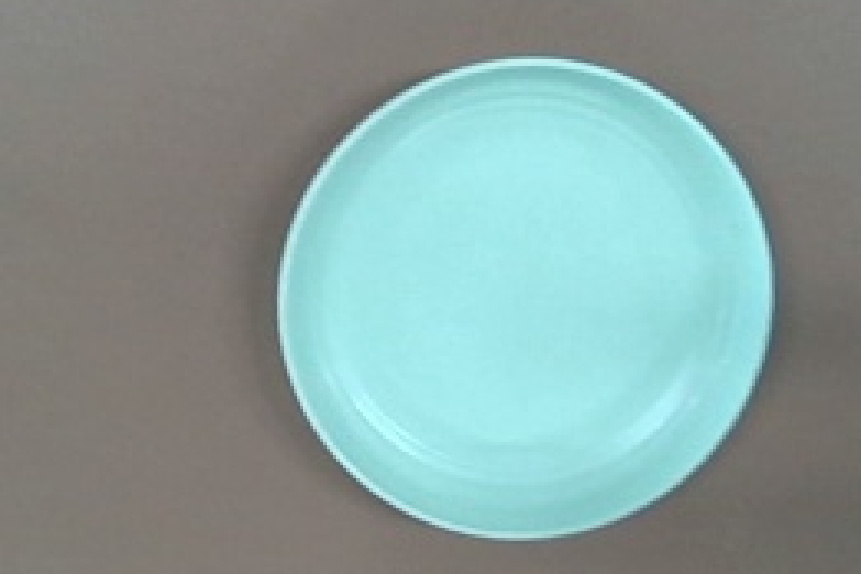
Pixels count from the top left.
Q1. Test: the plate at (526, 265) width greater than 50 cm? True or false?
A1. false

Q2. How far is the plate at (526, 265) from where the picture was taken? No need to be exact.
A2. 53 cm

